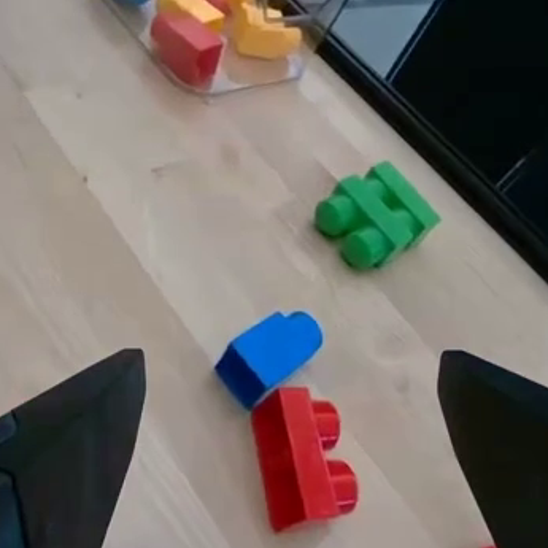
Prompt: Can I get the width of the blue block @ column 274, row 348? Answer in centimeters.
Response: approximately 3.2 centimeters

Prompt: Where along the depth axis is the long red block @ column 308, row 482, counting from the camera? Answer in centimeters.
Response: approximately 23.7 centimeters

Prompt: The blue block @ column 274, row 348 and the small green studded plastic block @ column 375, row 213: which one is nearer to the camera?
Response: the blue block

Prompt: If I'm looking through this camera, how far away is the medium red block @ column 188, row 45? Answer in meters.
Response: approximately 0.406 meters

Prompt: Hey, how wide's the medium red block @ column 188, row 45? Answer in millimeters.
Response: approximately 43 millimeters

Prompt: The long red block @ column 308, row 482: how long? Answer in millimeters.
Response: approximately 62 millimeters

